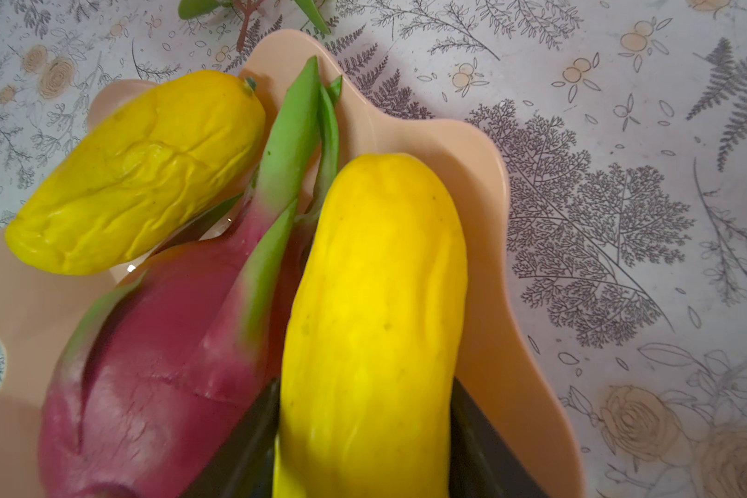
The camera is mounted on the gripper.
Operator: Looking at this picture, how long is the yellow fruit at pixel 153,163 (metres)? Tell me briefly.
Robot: Approximately 0.121 m.
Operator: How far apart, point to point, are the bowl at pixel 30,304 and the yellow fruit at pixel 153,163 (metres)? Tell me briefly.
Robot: About 0.108 m, straight-line.
